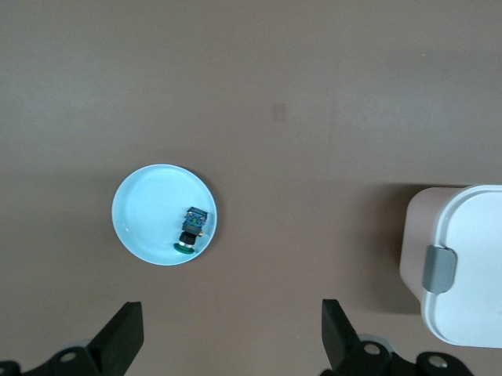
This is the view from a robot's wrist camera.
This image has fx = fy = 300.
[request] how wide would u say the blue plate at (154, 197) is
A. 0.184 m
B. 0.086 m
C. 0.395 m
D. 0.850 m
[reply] A
